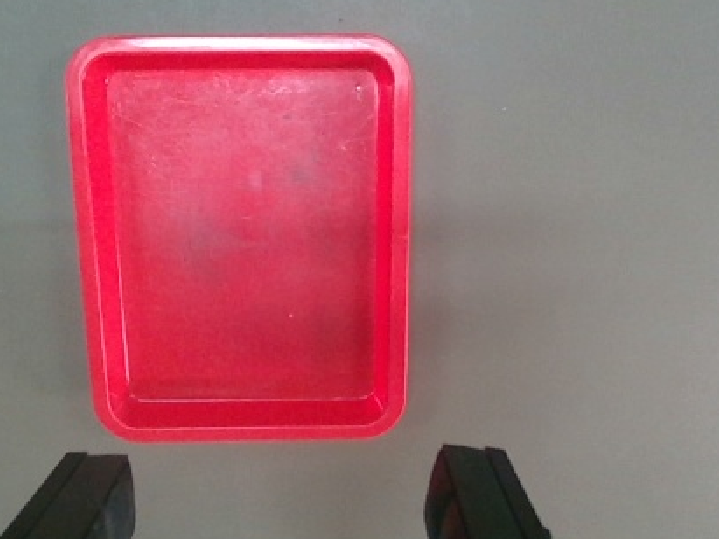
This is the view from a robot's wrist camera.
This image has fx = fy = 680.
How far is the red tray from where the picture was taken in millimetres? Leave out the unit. 528
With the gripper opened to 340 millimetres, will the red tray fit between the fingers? yes
